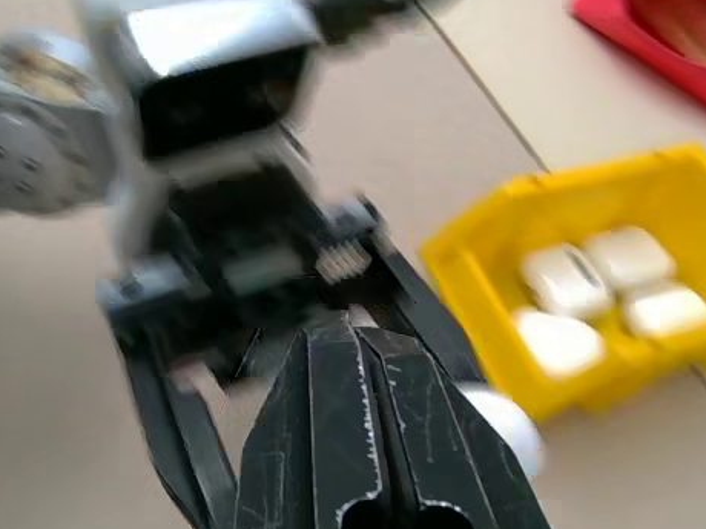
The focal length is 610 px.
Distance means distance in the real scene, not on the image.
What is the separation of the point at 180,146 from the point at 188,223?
0.078 ft

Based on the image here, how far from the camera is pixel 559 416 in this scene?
320 mm

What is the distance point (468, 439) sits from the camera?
0.218ft

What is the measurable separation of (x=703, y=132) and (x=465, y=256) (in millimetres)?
286

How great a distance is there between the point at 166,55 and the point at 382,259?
3.28 inches

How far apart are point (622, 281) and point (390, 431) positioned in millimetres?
327

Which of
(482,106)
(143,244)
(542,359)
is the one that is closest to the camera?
(143,244)

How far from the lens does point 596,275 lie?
1.160ft

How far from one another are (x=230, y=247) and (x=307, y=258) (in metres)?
0.021

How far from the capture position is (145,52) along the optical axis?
0.110 metres

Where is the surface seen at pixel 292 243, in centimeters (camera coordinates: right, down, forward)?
(-1.7, -0.6, 16.5)

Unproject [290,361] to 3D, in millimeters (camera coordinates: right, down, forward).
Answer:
(-8, 13, 78)

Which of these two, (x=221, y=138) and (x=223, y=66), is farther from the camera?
(x=221, y=138)

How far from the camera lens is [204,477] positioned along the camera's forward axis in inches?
5.04

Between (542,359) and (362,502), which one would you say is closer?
(362,502)

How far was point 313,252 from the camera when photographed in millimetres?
166

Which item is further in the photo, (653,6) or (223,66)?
(653,6)

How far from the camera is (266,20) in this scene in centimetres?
12.1

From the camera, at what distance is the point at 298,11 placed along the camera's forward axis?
0.126 meters

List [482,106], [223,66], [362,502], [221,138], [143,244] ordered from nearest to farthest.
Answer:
[362,502]
[223,66]
[221,138]
[143,244]
[482,106]

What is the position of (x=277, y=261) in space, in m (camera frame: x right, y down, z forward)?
(-0.020, -0.001, 0.161)

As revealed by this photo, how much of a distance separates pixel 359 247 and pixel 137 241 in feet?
0.226

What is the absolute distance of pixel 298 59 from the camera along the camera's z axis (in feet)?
0.415
